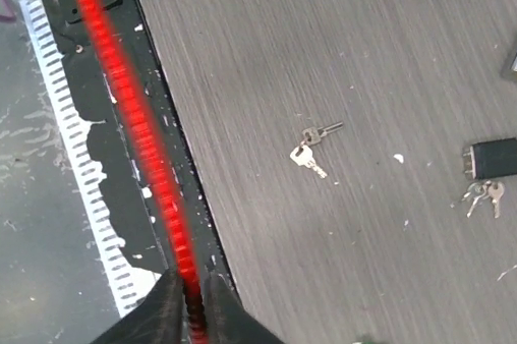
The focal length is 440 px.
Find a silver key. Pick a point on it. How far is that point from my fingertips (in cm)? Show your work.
Where the fingertips would meet: at (193, 275), depth ≈ 14.9 cm
Silver key: at (300, 155), depth ≈ 43.7 cm
Forward = object depth − fingertip depth = 43.7 − 14.9 = 28.8 cm
Right of the fingertips ≈ 10.0 cm
Down from the fingertips ≈ -8.7 cm
Straight-line distance = √(forward² + right² + down²) = √(28.8² + 10.0² + (-8.7)²) = 31.7 cm
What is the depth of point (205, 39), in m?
0.458
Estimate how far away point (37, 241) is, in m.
0.497
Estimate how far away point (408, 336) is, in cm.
42.1
